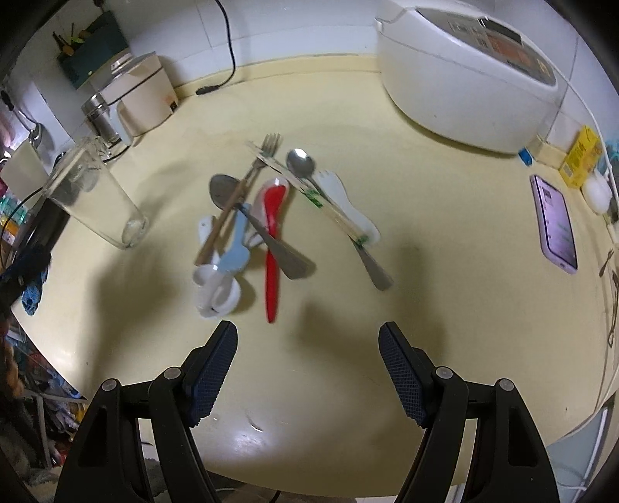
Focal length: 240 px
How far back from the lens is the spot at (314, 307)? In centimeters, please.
Around 19.9 cm

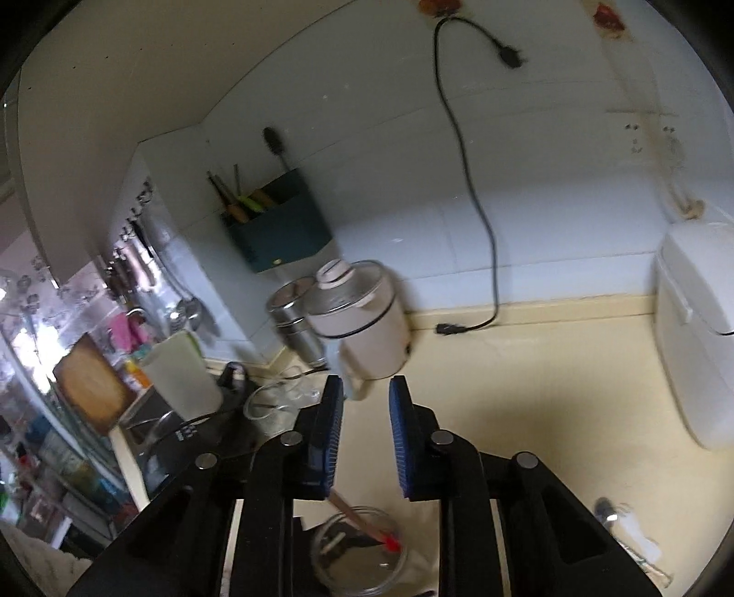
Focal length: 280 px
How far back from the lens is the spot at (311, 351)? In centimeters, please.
Around 64.2 cm

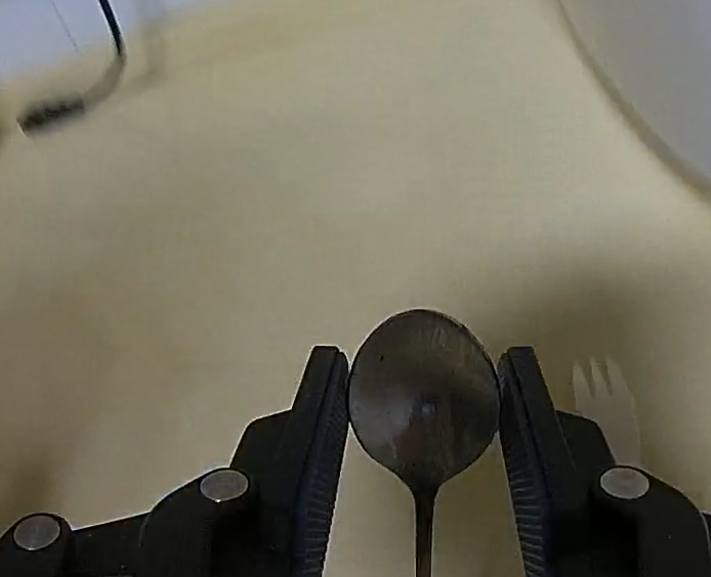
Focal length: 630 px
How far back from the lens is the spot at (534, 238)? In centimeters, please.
Around 29.9 cm

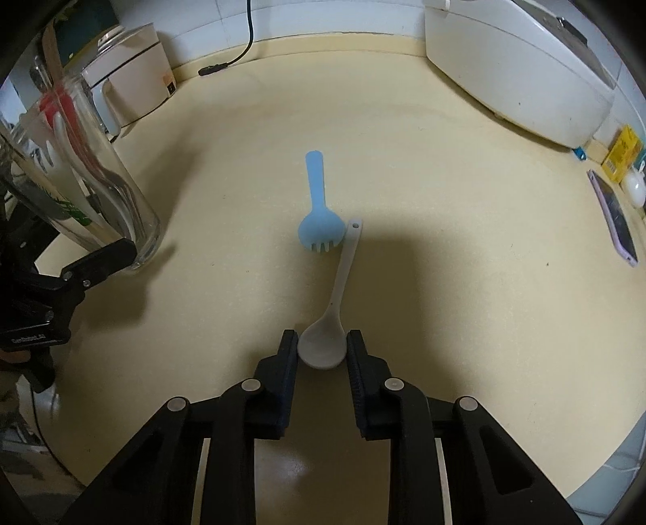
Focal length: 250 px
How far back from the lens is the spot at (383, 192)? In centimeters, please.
Around 17.7 cm

